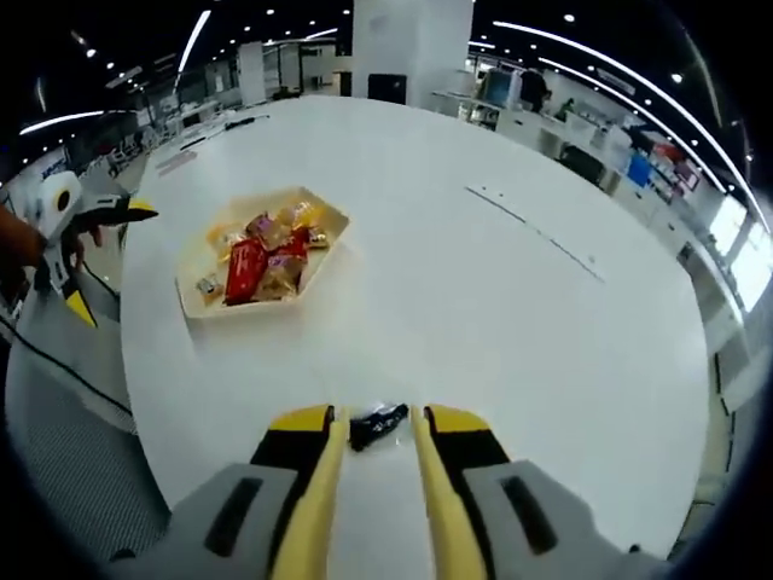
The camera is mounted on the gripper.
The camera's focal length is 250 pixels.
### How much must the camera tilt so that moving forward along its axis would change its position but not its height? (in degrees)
50°

